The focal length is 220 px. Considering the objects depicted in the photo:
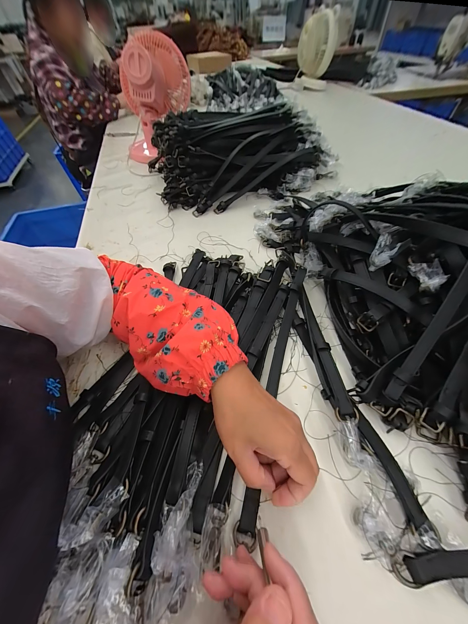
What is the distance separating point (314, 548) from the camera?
7.82 inches

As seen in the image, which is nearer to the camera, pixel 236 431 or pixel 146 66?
pixel 236 431

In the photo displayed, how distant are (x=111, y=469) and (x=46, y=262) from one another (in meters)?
0.221

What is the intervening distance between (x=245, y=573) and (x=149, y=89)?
88.5 centimetres

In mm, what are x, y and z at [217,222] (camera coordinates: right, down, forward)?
(-39, -210, 518)

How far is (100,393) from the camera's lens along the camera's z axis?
283 mm

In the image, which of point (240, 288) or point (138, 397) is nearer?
point (138, 397)

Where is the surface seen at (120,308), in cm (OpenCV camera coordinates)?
(-13.8, -0.4, 27.0)

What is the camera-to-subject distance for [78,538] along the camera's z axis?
0.188 metres

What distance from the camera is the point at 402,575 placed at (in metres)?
0.185

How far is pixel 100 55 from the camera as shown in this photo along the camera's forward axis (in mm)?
1365

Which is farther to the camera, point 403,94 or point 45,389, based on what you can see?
point 403,94

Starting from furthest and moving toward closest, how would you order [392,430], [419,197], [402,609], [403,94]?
1. [403,94]
2. [419,197]
3. [392,430]
4. [402,609]

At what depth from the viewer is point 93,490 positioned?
0.706 feet

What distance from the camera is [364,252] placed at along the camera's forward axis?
32.4 cm

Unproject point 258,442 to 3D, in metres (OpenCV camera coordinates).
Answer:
(0.022, 0.115, 0.195)

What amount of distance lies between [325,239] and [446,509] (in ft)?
1.140

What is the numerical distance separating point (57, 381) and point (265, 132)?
64.1 cm

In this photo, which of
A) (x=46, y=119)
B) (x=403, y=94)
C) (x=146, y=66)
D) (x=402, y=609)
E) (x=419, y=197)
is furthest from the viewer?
(x=403, y=94)

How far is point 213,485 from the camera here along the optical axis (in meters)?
0.230

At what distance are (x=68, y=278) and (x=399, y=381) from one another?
1.218 ft

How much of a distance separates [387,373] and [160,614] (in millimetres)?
292

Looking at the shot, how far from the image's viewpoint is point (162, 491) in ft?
0.691
